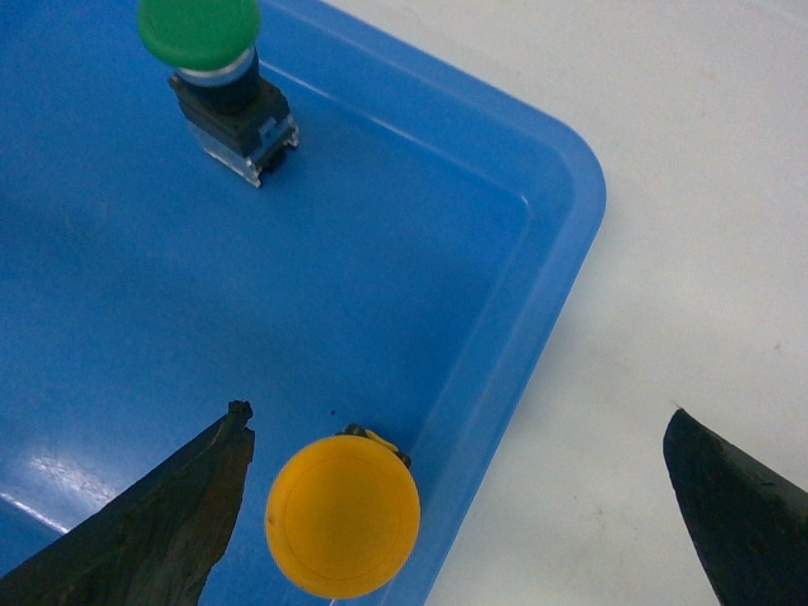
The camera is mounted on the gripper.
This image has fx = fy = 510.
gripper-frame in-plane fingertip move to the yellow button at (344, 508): Left by 2.5 cm; down by 3.0 cm.
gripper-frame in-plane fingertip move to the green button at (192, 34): Left by 7.8 cm; up by 6.9 cm.
